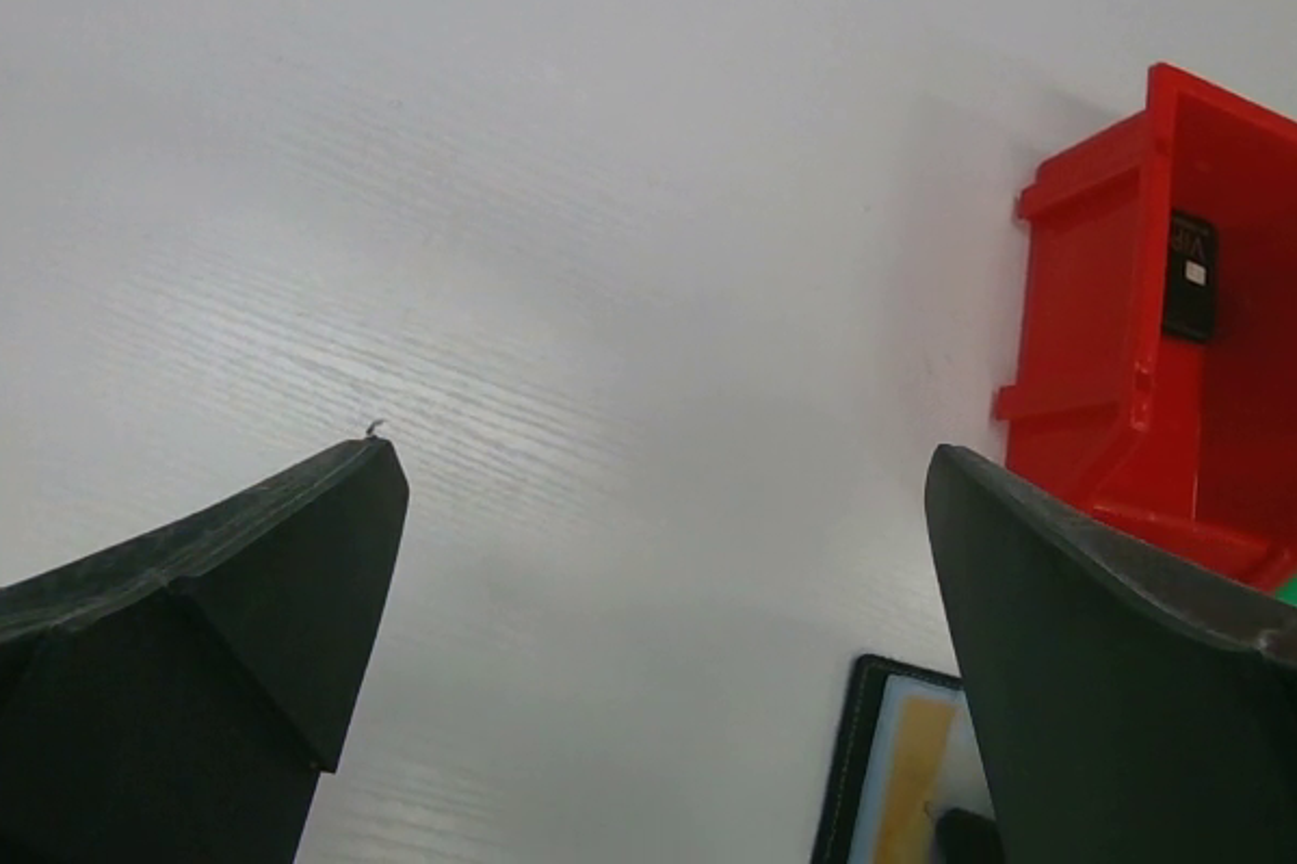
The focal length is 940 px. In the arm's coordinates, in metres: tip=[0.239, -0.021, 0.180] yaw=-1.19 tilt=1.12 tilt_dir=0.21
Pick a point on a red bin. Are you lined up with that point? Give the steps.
Red bin: pixel (1196, 429)
Where the gripper would land, going straight down: (514, 503)
Gap right in the picture ≈ 0.297 m
Gap up in the picture ≈ 0.037 m
Picture right, in the arm's axes = (cos(yaw), sin(yaw)) = (cos(-1.19), sin(-1.19)) = (0.372, -0.928)
Picture up, in the arm's axes = (-sin(yaw), cos(yaw)) = (0.928, 0.372)
Move = gap right · picture right + gap up · picture up = 0.297 · (0.372, -0.928) + 0.037 · (0.928, 0.372) = (0.145, -0.262) m
Target = tip + move = (0.239, -0.021) + (0.145, -0.262) = (0.384, -0.283) m
Distance to move = √(0.145² + (-0.262)²) = 0.299 m
Lined up (within 0.02 m)? 0.299 ≥ 0.02, so no
